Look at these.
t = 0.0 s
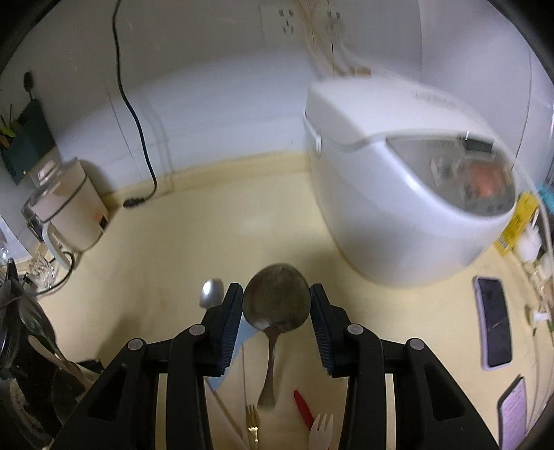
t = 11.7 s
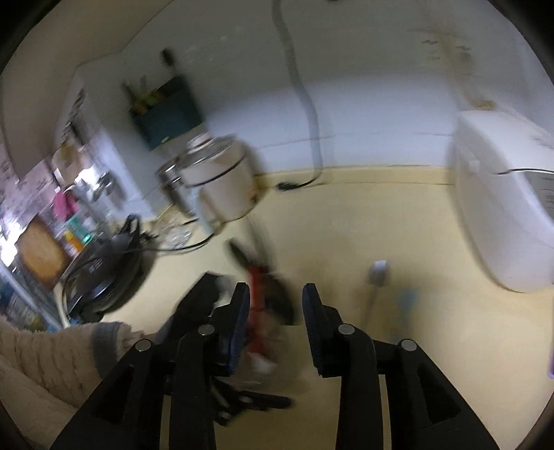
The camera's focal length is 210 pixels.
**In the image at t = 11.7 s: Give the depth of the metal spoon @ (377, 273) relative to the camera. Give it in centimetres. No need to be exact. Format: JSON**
{"answer_cm": 29}

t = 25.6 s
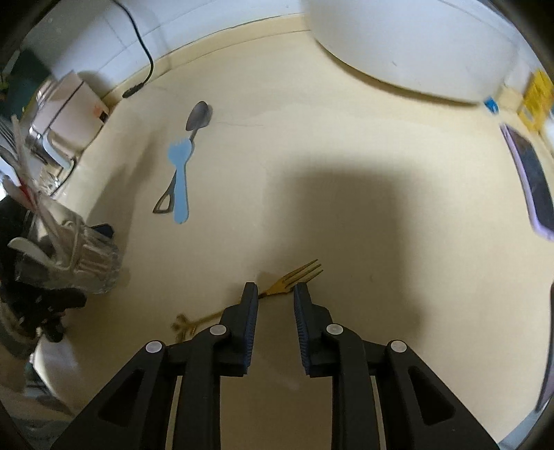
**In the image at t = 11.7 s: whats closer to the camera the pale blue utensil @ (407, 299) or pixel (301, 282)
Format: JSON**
{"answer": "pale blue utensil @ (407, 299)"}

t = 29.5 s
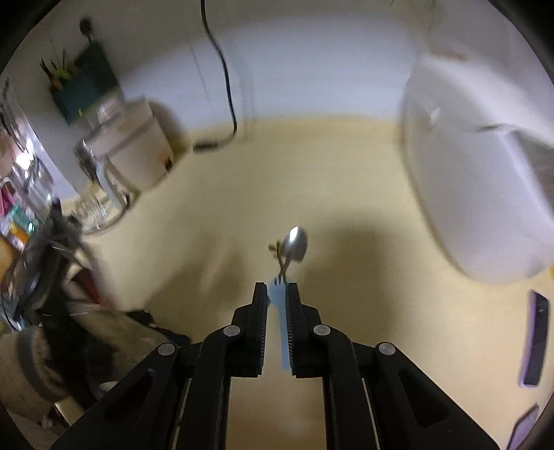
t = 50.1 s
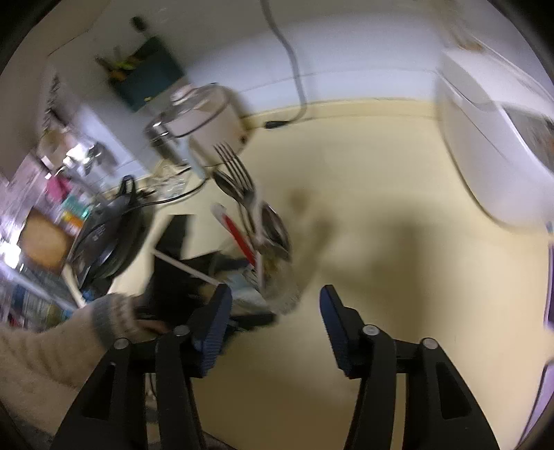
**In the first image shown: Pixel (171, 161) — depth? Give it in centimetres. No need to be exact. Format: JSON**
{"answer_cm": 42}

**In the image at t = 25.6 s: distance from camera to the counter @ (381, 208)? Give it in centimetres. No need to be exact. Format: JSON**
{"answer_cm": 13}

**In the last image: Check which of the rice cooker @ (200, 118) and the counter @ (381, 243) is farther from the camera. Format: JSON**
{"answer": "rice cooker"}

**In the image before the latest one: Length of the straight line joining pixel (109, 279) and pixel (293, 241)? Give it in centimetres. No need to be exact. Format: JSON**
{"answer_cm": 33}

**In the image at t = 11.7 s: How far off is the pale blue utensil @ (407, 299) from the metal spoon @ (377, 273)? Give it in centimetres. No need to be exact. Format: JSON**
{"answer_cm": 6}

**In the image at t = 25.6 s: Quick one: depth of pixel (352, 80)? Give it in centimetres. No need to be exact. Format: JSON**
{"answer_cm": 19}

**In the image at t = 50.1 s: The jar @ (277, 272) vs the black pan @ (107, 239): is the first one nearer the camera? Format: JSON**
{"answer": true}

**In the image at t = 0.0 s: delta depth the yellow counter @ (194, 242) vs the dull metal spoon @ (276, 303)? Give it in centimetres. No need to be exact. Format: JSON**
{"answer_cm": 24}

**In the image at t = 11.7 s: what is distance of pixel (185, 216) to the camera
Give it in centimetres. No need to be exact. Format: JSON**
{"answer_cm": 60}

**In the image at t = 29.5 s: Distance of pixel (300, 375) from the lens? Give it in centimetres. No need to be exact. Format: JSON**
{"answer_cm": 6}

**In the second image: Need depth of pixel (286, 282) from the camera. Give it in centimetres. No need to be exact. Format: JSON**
{"answer_cm": 34}

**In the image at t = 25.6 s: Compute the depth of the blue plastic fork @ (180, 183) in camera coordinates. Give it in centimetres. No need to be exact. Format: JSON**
{"answer_cm": 18}

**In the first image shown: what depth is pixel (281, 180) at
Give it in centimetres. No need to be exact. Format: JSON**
{"answer_cm": 44}

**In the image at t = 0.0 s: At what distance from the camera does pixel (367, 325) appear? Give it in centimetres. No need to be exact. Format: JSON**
{"answer_cm": 21}

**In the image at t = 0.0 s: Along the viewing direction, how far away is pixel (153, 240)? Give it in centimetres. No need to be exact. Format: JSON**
{"answer_cm": 35}

